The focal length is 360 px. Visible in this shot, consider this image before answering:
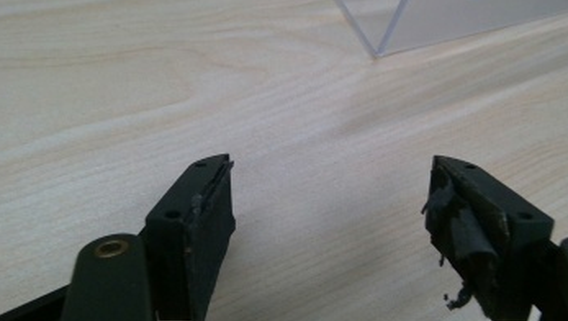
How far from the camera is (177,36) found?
156mm

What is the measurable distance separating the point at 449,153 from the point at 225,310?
0.343 ft

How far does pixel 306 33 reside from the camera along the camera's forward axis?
16.5 cm

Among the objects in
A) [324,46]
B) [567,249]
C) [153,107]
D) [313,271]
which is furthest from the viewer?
[324,46]

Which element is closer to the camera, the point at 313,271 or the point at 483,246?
the point at 483,246

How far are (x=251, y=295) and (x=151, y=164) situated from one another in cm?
5.7

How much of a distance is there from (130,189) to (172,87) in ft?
0.146

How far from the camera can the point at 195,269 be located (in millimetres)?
71

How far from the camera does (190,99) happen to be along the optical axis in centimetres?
14.2

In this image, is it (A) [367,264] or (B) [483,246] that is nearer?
(B) [483,246]

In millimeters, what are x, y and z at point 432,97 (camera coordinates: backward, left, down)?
(-156, -67, -28)

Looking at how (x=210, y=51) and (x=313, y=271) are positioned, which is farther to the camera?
(x=210, y=51)

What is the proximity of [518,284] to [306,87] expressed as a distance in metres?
0.106

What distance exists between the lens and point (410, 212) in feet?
0.424

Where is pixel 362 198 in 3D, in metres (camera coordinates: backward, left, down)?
(-0.130, -0.029, 0.014)

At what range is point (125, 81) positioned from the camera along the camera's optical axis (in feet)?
0.468

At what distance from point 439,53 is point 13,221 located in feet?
0.601

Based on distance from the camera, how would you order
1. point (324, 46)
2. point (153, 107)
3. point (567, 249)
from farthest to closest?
point (324, 46), point (153, 107), point (567, 249)

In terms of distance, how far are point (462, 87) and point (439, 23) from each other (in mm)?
31

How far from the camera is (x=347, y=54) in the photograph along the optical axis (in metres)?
0.162

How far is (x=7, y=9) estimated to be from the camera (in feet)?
0.501

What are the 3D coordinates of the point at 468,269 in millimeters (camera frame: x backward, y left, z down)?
(-78, -42, 25)

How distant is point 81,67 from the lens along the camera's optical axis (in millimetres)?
143
